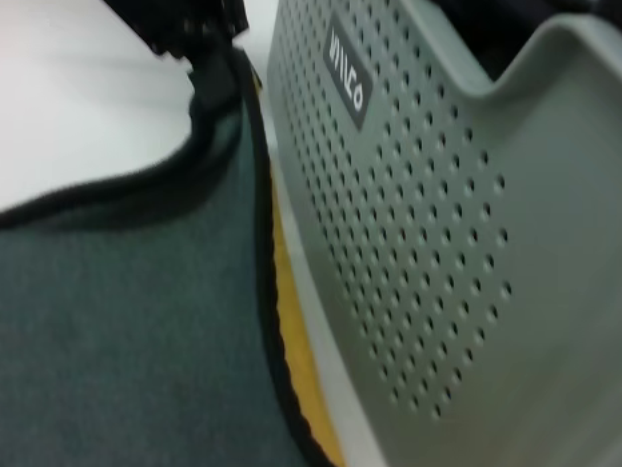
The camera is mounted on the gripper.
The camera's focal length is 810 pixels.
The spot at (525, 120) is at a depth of 210 millimetres.
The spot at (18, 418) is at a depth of 307 millimetres.
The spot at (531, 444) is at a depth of 229 millimetres.
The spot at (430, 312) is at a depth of 266 millimetres.
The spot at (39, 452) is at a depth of 299 millimetres.
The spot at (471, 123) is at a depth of 233 millimetres.
